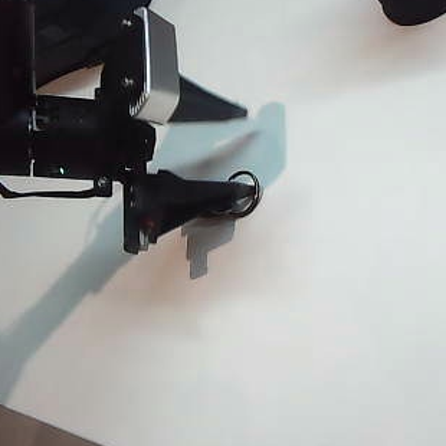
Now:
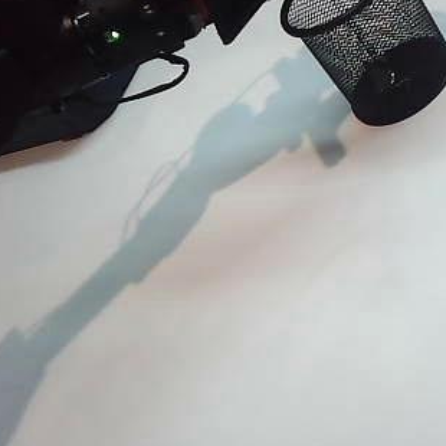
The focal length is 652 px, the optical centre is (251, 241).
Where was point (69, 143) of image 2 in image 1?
[93, 71]
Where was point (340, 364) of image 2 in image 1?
[374, 277]
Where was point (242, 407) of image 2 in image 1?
[275, 325]
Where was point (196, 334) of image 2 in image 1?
[227, 255]
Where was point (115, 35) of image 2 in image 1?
moved
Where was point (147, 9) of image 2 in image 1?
moved
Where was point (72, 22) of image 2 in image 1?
moved
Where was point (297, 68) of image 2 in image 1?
out of view
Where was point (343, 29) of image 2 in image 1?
out of view
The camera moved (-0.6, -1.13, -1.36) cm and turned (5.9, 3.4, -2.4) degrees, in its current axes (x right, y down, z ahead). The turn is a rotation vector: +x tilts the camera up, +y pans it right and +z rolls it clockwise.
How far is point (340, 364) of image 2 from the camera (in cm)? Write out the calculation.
Match in image 1: (374, 277)
Lens distortion: small
With the camera's turn undone = (374, 277) rotated by (-5.9, -3.4, 2.4) degrees = (332, 349)
Disparity in y = 349 - 364 = -15 px
Pixels from centre = 349 - 241 = 108 px
Depth = (focal length * move down - pixels from centre * move ahead) / disparity = (652 * (-1.13) - 108 * (-1.36)) / (-15) = (-736.76 - (-146.88)) / (-15) = -589.88 / (-15) = 39.3 cm
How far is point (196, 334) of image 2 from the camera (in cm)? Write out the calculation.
Match in image 1: (227, 255)
Lens distortion: small
With the camera's turn undone = (227, 255) rotated by (-5.9, -3.4, 2.4) degrees = (186, 321)
Disparity in y = 321 - 334 = -13 px
Pixels from centre = 321 - 241 = 80 px
Depth = (focal length * move down - pixels from centre * move ahead) / disparity = (652 * (-1.13) - 80 * (-1.36)) / (-13) = (-736.76 - (-108.8)) / (-13) = -627.96 / (-13) = 48.3 cm
